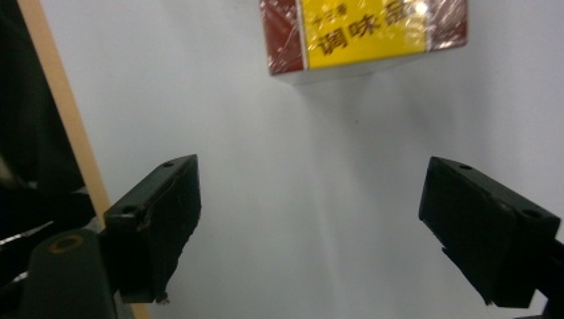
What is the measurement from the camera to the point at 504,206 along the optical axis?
6.5 cm

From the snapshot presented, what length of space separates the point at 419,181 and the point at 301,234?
99 mm

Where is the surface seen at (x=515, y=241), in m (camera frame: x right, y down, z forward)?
(0.051, 0.018, 0.062)

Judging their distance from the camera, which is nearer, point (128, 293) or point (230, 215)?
point (128, 293)

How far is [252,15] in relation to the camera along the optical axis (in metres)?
0.20

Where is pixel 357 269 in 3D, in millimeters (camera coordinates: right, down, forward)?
(61, 89, 234)

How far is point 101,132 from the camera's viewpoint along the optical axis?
0.748 ft

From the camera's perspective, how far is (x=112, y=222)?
0.195 feet

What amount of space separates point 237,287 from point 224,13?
21.7 cm

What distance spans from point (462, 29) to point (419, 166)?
14.5 cm

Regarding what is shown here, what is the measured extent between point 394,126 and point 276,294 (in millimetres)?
167

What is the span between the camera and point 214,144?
22.2 cm

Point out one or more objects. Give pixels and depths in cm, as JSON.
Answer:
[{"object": "box", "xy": [362, 33], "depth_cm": 8.5}]

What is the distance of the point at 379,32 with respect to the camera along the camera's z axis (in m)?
0.08

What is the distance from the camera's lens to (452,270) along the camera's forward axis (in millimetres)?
227

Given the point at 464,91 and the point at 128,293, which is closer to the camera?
the point at 128,293

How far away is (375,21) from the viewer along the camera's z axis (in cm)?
8.4

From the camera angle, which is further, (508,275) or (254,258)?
(254,258)
